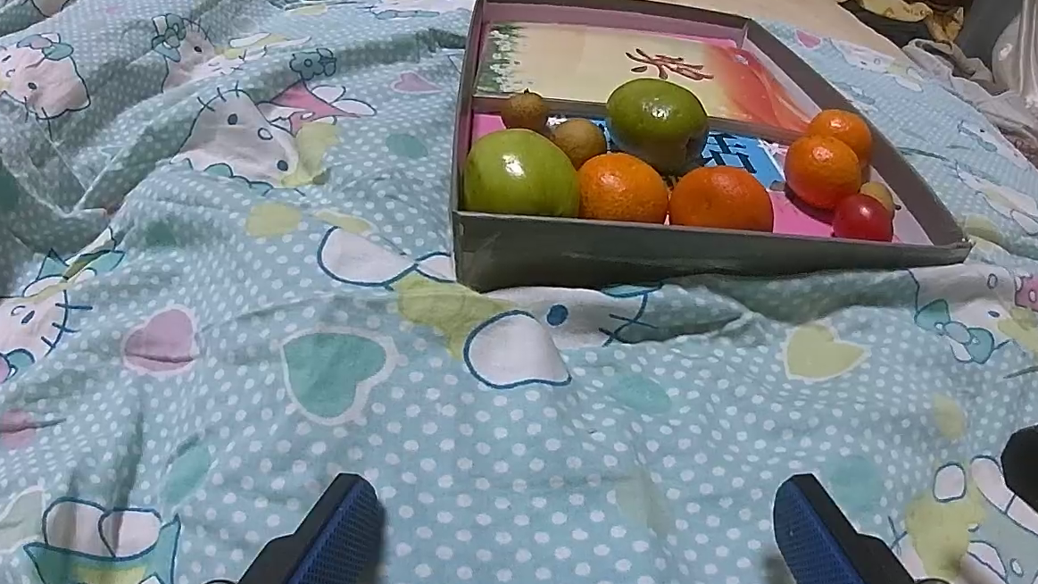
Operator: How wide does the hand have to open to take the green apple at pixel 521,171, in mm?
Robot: About 40 mm.
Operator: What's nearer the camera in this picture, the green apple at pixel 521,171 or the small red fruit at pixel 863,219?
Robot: It's the green apple.
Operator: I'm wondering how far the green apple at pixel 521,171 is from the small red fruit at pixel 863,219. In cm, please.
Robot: I get 15.3 cm.
